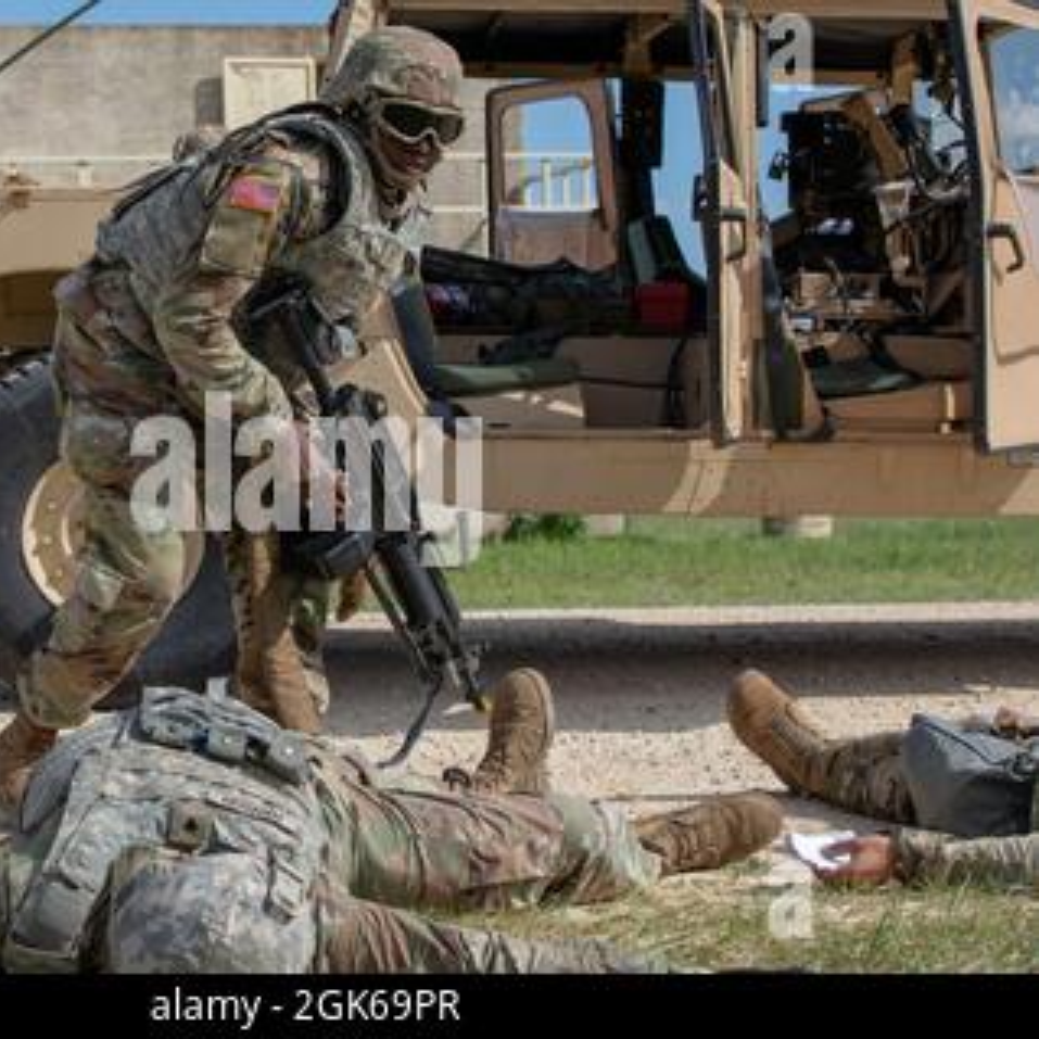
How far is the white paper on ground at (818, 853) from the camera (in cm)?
768.9
